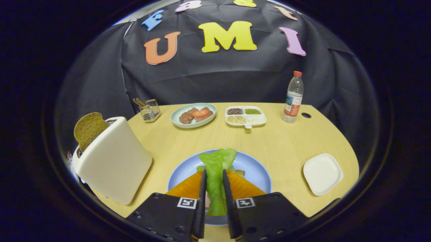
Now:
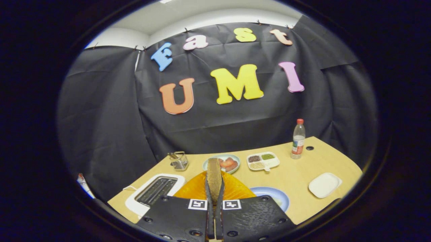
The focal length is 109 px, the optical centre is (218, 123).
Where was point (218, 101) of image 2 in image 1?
[203, 50]
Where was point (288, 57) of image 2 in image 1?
[291, 26]
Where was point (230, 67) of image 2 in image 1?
[221, 21]
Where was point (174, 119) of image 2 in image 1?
[155, 69]
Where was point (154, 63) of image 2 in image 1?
[143, 26]
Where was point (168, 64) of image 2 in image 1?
[156, 24]
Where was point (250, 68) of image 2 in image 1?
[244, 24]
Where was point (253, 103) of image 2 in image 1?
[244, 55]
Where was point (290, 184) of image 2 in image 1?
[277, 152]
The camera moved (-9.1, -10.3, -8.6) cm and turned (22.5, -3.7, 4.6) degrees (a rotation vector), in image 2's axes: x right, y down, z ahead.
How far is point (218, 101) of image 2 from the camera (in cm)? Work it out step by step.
Same point in image 1: (203, 50)
Lens distortion: too large to triangulate
Depth ~ 80.4 cm
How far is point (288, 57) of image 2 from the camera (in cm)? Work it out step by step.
Same point in image 1: (291, 26)
Lens distortion: too large to triangulate
Depth ~ 59.8 cm
